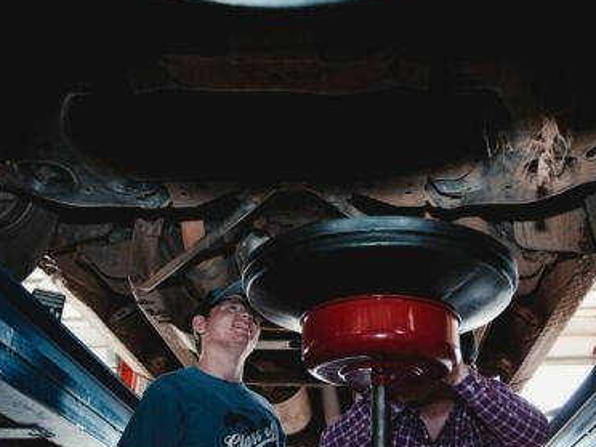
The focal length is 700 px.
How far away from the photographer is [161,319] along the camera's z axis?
71.4 inches

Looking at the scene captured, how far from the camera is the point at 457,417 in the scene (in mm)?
1105

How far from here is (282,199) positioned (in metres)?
1.69

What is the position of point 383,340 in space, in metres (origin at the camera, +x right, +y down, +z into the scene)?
(0.09, 0.12, 0.70)

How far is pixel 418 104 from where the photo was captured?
5.28 ft

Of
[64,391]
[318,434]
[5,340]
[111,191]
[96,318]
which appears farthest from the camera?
[318,434]

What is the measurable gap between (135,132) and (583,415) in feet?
3.82

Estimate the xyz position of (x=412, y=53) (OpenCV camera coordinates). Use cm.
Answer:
(20, -29, 123)

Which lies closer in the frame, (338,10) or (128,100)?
(338,10)

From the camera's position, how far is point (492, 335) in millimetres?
2097

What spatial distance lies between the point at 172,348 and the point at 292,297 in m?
1.35

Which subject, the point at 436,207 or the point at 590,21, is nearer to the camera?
the point at 590,21

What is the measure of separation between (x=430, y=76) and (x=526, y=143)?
32cm

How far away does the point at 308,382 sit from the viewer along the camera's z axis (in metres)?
2.18

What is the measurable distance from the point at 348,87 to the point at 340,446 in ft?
2.04

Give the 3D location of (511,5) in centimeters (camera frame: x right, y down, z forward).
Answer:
(37, -37, 120)

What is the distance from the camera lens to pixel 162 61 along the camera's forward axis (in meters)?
1.27

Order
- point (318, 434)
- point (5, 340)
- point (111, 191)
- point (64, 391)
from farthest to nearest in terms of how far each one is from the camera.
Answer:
point (318, 434), point (111, 191), point (64, 391), point (5, 340)

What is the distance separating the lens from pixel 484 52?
4.19ft

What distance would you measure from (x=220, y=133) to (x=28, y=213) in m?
0.46

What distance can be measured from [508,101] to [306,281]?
79 cm

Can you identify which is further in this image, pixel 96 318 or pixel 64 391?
pixel 96 318

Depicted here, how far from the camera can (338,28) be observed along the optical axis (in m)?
1.20
